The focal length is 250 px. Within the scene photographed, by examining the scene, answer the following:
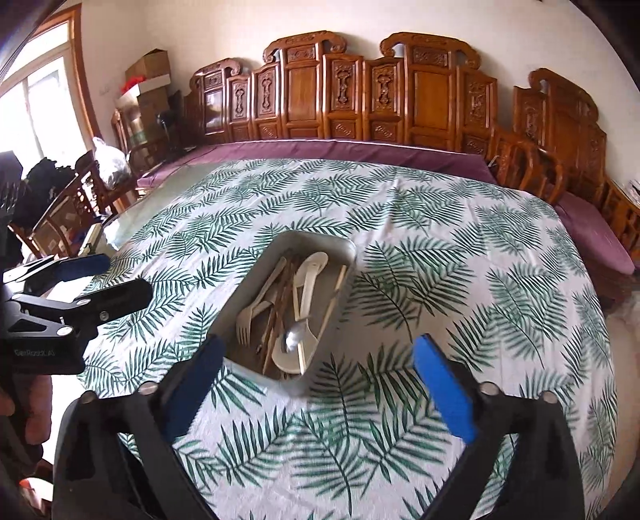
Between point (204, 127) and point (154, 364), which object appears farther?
point (204, 127)

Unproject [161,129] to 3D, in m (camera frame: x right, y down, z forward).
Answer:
(-1.171, -1.047, 1.341)

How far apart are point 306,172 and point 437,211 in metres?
0.359

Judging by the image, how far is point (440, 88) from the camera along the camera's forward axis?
0.849m

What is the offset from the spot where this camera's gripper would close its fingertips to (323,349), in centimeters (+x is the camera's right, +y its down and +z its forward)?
(0.4, 4.8, 12.4)

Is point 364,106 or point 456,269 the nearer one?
point 456,269

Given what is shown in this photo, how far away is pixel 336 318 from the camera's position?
0.938 ft

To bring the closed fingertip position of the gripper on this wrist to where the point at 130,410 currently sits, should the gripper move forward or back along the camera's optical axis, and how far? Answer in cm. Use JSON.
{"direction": "back", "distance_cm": 7.3}

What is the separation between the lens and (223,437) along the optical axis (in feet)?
0.683

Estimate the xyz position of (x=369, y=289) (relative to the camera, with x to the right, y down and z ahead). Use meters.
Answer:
(0.071, 0.027, 0.336)

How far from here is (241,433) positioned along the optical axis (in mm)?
211

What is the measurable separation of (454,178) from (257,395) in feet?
2.134

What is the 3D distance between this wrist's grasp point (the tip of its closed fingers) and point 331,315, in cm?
12.6

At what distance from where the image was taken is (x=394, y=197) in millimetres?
497

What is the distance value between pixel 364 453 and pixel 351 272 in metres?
0.210

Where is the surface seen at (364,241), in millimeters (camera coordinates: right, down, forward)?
(77, -48, 406)

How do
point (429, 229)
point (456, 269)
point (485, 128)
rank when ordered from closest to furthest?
point (456, 269), point (429, 229), point (485, 128)

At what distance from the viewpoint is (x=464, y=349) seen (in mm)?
253

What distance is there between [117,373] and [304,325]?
305mm

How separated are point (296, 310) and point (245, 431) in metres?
0.158

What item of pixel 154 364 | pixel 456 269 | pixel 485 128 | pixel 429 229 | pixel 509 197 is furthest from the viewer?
pixel 485 128

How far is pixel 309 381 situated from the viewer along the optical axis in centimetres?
23.1

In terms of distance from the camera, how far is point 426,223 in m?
0.427

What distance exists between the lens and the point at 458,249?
14.65 inches

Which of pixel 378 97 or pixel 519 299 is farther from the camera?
pixel 378 97

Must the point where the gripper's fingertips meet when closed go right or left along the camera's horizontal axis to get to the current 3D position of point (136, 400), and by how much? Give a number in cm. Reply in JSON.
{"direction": "left", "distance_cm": 6.7}

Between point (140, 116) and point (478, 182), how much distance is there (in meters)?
2.075
